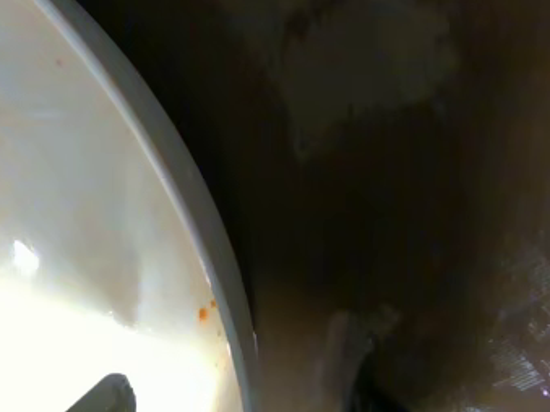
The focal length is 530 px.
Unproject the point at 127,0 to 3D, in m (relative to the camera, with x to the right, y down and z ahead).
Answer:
(-0.026, -0.036, 0.091)

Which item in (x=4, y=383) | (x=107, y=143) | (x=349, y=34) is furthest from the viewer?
(x=4, y=383)

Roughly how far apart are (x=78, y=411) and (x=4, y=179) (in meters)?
0.067

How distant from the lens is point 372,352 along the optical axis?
3.84 inches

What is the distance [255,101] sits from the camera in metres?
0.089

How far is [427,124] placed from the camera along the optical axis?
8.0cm

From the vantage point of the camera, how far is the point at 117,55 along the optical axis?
0.093 metres

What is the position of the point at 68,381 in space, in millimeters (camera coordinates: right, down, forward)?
(-55, 47, 136)

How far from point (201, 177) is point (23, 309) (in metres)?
0.071

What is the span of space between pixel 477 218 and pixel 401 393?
3.7 centimetres

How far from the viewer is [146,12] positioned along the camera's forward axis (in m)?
0.090

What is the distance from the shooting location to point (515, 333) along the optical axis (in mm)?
87

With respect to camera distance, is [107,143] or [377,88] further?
[107,143]

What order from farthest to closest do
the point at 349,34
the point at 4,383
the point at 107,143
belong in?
the point at 4,383 → the point at 107,143 → the point at 349,34

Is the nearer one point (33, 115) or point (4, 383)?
point (33, 115)

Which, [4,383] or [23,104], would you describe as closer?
[23,104]

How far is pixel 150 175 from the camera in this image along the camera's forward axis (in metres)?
0.100

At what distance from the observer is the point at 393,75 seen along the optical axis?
79 millimetres

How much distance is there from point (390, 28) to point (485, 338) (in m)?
0.052

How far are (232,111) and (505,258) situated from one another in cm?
5.0

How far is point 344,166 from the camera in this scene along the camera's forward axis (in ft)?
0.285

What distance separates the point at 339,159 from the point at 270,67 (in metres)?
0.019

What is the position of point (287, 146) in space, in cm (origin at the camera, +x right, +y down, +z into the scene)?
(0.2, -1.0, 8.9)
